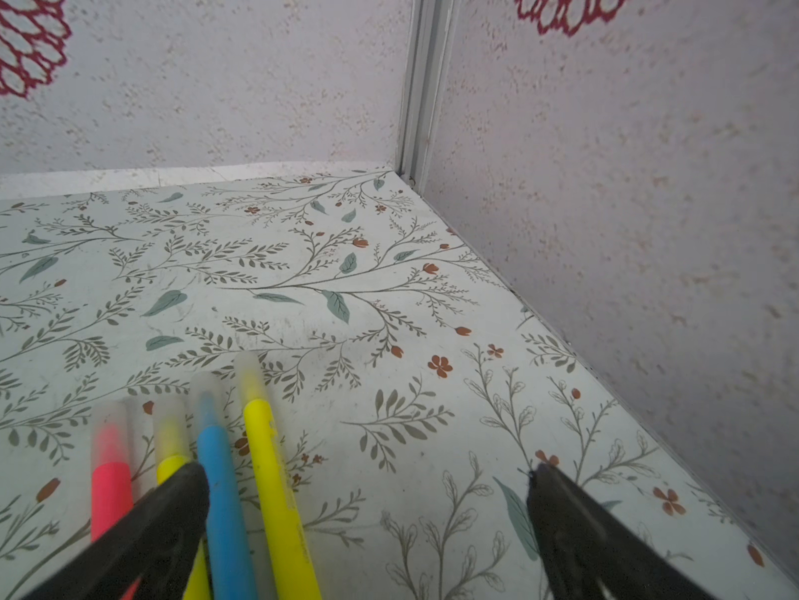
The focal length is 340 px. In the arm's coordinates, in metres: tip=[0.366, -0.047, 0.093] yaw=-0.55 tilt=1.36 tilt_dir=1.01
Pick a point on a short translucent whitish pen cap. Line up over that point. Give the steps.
Short translucent whitish pen cap: pixel (109, 415)
Spot straight below the gripper: (359, 573)
Gap right in the image ≈ -0.143 m
Gap up in the image ≈ 0.066 m
Image right, in the arm's axes = (cos(yaw), sin(yaw)) = (cos(-0.55), sin(-0.55)) = (0.853, -0.523)
Image up, in the arm's axes = (-sin(yaw), cos(yaw)) = (0.523, 0.853)
Move = gap right * image right + gap up * image up = -0.143 * (0.853, -0.523) + 0.066 * (0.523, 0.853) = (-0.087, 0.131) m
Goal = tip + move = (0.366, -0.047) + (-0.087, 0.131) = (0.279, 0.084) m
Distance to move = sqrt((-0.087)^2 + 0.131^2) = 0.157 m
Lined up already (within 0.02 m)? 0.157 >= 0.02, so no
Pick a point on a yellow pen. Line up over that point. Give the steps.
Yellow pen: pixel (295, 580)
Spot straight below the gripper: (359, 573)
Gap right in the image ≈ -0.026 m
Gap up in the image ≈ -0.005 m
Image right, in the arm's axes = (cos(yaw), sin(yaw)) = (cos(-0.55), sin(-0.55)) = (0.853, -0.523)
Image up, in the arm's axes = (-sin(yaw), cos(yaw)) = (0.523, 0.853)
Move = gap right * image right + gap up * image up = -0.026 * (0.853, -0.523) + (-0.005) * (0.523, 0.853) = (-0.025, 0.009) m
Goal = tip + move = (0.366, -0.047) + (-0.025, 0.009) = (0.341, -0.038) m
Distance to move = sqrt((-0.025)^2 + 0.009^2) = 0.027 m
Lined up already (within 0.02 m)? 0.027 >= 0.02, so no
